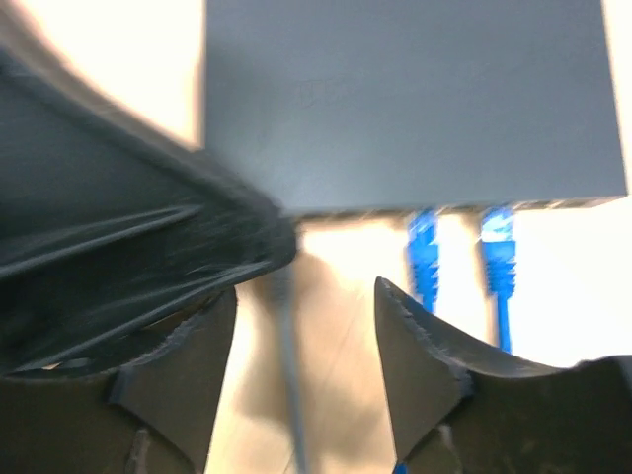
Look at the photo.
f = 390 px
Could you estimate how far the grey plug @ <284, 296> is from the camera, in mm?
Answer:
Approximately 168 millimeters
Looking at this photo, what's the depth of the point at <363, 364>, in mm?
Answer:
Approximately 161 millimeters
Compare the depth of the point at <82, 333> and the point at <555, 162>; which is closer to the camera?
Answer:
The point at <82, 333>
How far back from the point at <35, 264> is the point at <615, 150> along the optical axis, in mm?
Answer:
Approximately 53 millimeters
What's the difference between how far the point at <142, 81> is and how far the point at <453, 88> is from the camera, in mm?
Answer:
Approximately 42 millimeters
